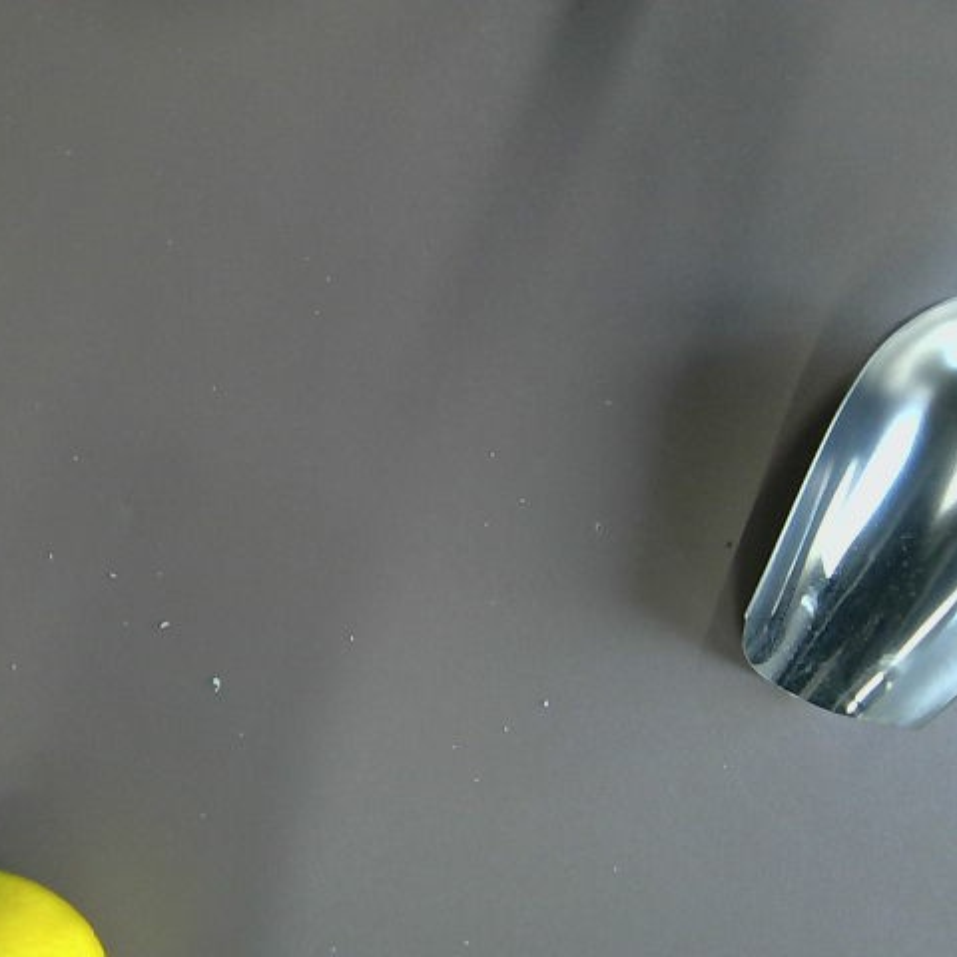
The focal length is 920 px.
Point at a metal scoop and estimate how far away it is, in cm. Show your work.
Location: (892, 593)
Opposite edges: (885, 343), (885, 722)
Span in pixels = 722 - 343 = 379 px
Actual span ≈ 12.4 cm
Depth = focal length · actual span / span in pixels = 920 · 12.4 / 379 = 30.1 cm
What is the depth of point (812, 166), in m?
0.321
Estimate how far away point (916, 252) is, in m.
0.321
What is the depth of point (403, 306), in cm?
32.0
